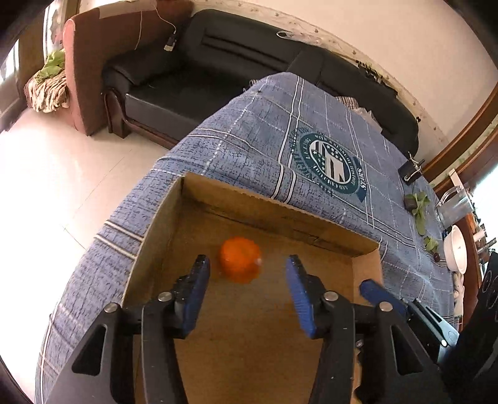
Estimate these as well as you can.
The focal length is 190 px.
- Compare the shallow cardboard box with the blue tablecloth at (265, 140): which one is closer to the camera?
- The shallow cardboard box.
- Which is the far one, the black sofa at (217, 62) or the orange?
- The black sofa.
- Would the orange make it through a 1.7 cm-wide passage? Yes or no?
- No.
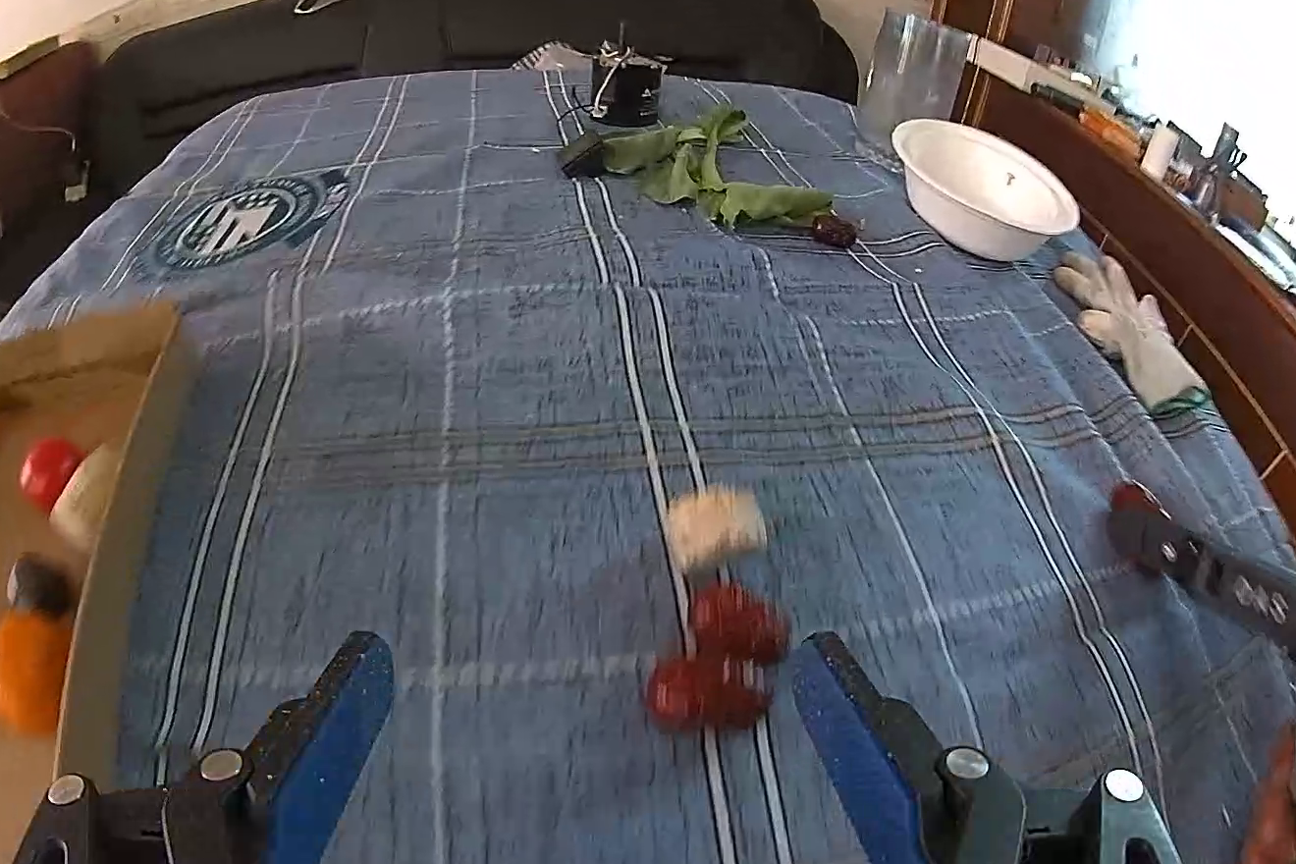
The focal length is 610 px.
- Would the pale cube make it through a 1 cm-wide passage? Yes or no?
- No.
